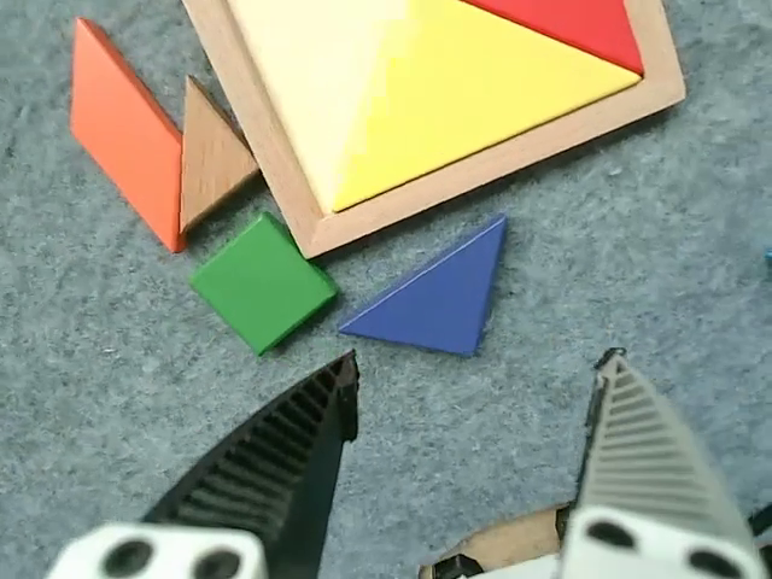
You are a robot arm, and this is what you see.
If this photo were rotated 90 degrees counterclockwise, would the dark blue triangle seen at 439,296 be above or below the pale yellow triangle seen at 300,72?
above
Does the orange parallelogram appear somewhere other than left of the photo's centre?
no
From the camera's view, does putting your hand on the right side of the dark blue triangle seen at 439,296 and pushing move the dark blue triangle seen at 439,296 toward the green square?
yes
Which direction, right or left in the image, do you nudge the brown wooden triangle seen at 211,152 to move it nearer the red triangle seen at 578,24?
right
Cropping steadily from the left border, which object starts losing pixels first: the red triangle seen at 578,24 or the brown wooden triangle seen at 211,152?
the brown wooden triangle
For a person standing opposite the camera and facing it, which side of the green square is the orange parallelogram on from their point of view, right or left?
right
